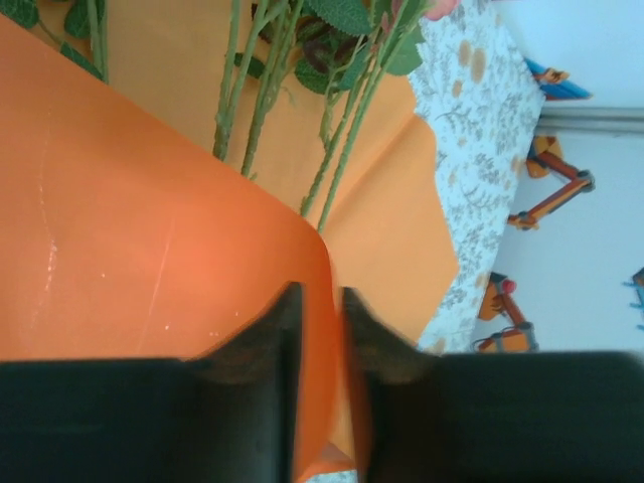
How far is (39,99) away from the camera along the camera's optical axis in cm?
16.2

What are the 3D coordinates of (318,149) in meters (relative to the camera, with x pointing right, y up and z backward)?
(0.000, 0.075, -0.317)

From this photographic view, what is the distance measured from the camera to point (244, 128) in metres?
0.262

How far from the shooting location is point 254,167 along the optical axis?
27.7 centimetres

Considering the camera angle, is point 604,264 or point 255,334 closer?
point 255,334

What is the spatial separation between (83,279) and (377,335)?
159 millimetres

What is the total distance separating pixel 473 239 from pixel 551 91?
0.974 ft

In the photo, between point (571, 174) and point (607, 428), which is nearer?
point (607, 428)

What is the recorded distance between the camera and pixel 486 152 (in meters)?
0.550

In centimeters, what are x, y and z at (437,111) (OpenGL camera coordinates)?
(13.1, 14.5, -43.3)

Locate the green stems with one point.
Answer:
[345, 152]

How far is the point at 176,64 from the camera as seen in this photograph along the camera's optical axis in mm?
222

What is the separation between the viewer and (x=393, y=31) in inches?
10.51

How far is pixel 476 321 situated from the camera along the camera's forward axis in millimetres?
756

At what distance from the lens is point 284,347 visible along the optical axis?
86 mm

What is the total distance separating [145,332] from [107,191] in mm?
76

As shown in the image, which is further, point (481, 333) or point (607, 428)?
point (481, 333)

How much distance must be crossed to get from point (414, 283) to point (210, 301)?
323 millimetres
